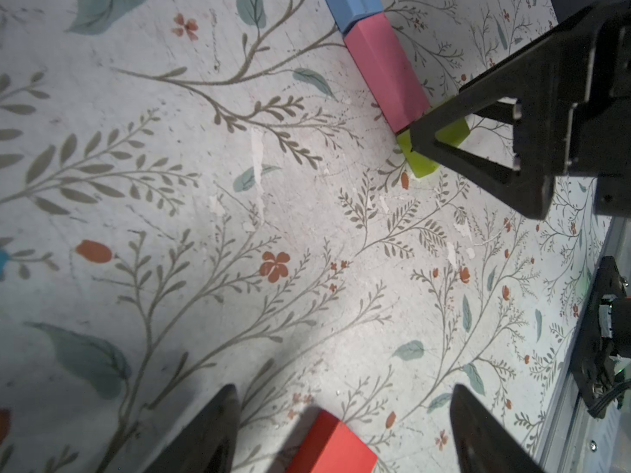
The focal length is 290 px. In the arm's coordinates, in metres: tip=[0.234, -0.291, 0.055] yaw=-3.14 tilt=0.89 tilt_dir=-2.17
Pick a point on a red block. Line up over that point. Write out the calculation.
Red block: pixel (329, 456)
Where the gripper would land: (291, 376)
Error right in the image ≈ 0.011 m
Error up in the image ≈ -0.027 m
Image right, in the arm's axes = (cos(yaw), sin(yaw)) = (cos(-3.14), sin(-3.14)) = (-1.000, -0.002)
Image up, in the arm's axes = (-sin(yaw), cos(yaw)) = (0.002, -1.000)
Move = error right · image right + error up · image up = 0.011 · (-1.000, -0.002) + (-0.027) · (0.002, -1.000) = (-0.011, 0.027) m
New position = tip + move = (0.234, -0.291) + (-0.011, 0.027) = (0.223, -0.264) m
Length of the move = √((-0.011)² + 0.027²) = 0.029 m
Lined up before the move (within 0.02 m)? 0.029 ≥ 0.02, so no
